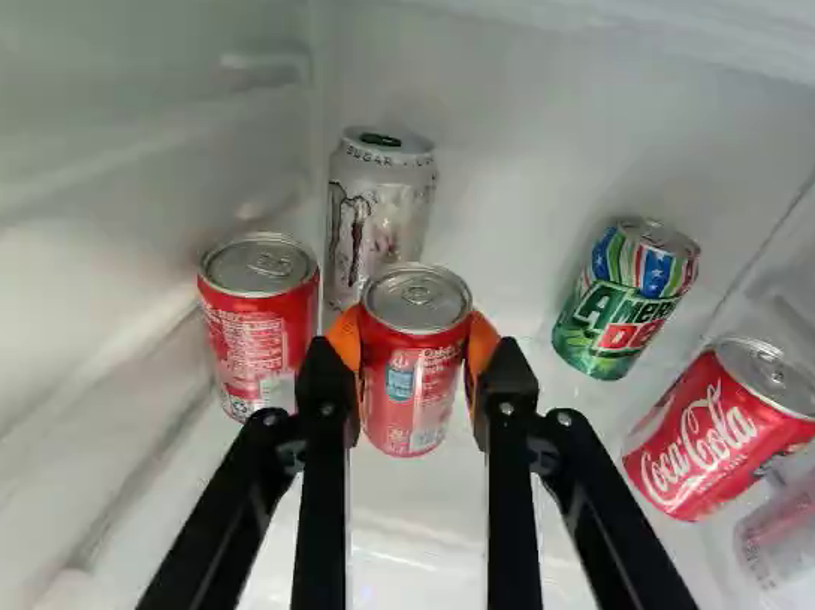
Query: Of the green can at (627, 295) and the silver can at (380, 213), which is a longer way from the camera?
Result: The green can.
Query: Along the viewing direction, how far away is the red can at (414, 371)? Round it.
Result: 0.13 metres.
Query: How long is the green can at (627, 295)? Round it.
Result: 0.13 metres.
